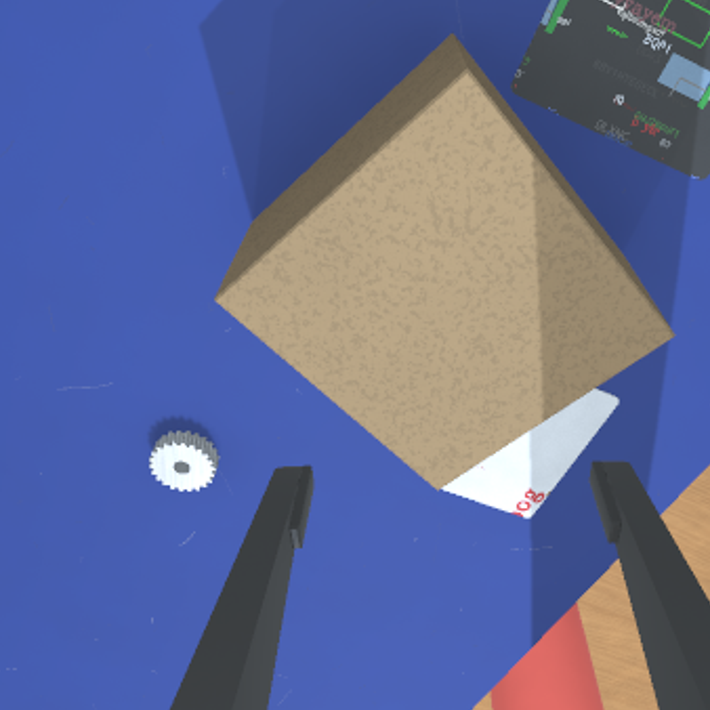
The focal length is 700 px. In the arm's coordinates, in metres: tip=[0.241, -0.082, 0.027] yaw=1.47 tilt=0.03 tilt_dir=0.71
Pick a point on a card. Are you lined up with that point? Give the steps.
Card: at (648, 59)
Going straight down, the gripper lands at: (437, 311)
Gap right in the image ≈ 0.078 m
Gap up in the image ≈ 0.061 m
Image right, in the arm's axes = (cos(yaw), sin(yaw)) = (cos(1.47), sin(1.47)) = (0.101, 0.995)
Image up, in the arm's axes = (-sin(yaw), cos(yaw)) = (-0.995, 0.101)
Move = gap right × image right + gap up × image up = 0.078 × (0.101, 0.995) + 0.061 × (-0.995, 0.101) = (-0.053, 0.084) m
New position = tip + move = (0.241, -0.082) + (-0.053, 0.084) = (0.188, 0.002) m
Distance to move = √((-0.053)² + 0.084²) = 0.099 m
Lined up (within 0.02 m)? 0.099 ≥ 0.02, so no
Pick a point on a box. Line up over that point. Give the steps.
Box: at (442, 276)
Going straight down, the gripper lands at: (437, 311)
Gap right in the image ≈ 0.002 m
Gap up in the image ≈ 0.012 m
Image right, in the arm's axes = (cos(yaw), sin(yaw)) = (cos(1.47), sin(1.47)) = (0.101, 0.995)
Image up, in the arm's axes = (-sin(yaw), cos(yaw)) = (-0.995, 0.101)
Move = gap right × image right + gap up × image up = 0.002 × (0.101, 0.995) + 0.012 × (-0.995, 0.101) = (-0.012, 0.003) m
New position = tip + move = (0.241, -0.082) + (-0.012, 0.003) = (0.229, -0.079) m
Distance to move = √((-0.012)² + 0.003²) = 0.012 m
Already lined up (within 0.02 m)? 0.012 < 0.02, so yes
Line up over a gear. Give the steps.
Gear: at (183, 461)
Going straight down, the gripper lands at: (437, 311)
Gap right in the image ≈ -0.121 m
Gap up in the image ≈ -0.109 m
Image right, in the arm's axes = (cos(yaw), sin(yaw)) = (cos(1.47), sin(1.47)) = (0.101, 0.995)
Image up, in the arm's axes = (-sin(yaw), cos(yaw)) = (-0.995, 0.101)
Move = gap right × image right + gap up × image up = -0.121 × (0.101, 0.995) + (-0.109) × (-0.995, 0.101) = (0.096, -0.131) m
New position = tip + move = (0.241, -0.082) + (0.096, -0.131) = (0.337, -0.213) m
Distance to move = √(0.096² + (-0.131)²) = 0.162 m
Already lined up (within 0.02 m)? 0.162 ≥ 0.02, so no
